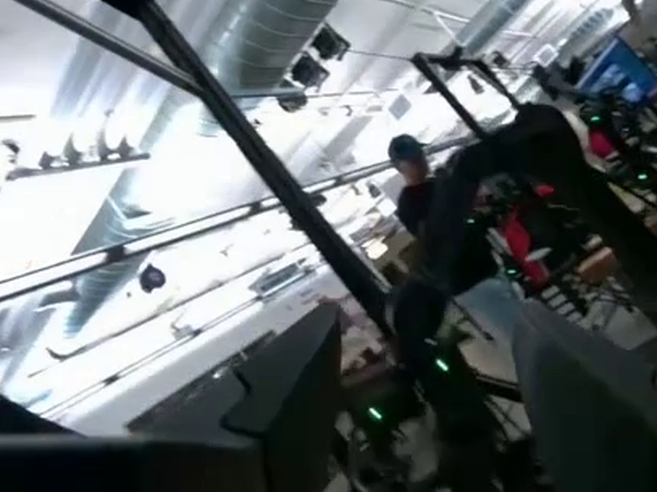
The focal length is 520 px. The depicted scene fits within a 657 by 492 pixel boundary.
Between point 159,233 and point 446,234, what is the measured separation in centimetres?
352.8

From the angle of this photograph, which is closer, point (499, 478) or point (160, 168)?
point (499, 478)

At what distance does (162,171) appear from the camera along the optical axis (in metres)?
3.386

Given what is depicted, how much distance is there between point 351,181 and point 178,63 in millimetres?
4450

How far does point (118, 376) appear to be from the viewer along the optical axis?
515.2 centimetres

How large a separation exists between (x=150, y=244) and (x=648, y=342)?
3.094 metres

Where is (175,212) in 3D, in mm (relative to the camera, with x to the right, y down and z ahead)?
(-1098, -249, 3929)

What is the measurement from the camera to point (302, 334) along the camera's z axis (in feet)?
0.286

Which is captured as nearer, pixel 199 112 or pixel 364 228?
pixel 199 112

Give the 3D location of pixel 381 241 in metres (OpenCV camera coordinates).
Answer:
(0.573, -0.054, 5.501)

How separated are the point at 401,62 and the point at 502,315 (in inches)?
140.28

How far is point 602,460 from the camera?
0.069m

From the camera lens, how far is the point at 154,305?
17.497 ft

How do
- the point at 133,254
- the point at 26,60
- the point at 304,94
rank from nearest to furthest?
the point at 26,60, the point at 133,254, the point at 304,94

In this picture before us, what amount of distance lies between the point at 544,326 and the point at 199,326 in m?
5.502

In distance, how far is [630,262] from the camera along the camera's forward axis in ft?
1.730

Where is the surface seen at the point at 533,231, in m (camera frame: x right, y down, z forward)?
(0.914, -0.065, 2.246)

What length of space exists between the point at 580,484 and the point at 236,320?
553.2 centimetres

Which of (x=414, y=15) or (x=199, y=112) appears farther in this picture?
(x=414, y=15)

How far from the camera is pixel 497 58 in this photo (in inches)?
201.32

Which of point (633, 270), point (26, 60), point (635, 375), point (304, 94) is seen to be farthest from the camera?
point (304, 94)

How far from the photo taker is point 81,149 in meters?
2.715

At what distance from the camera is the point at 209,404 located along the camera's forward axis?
2.60 inches
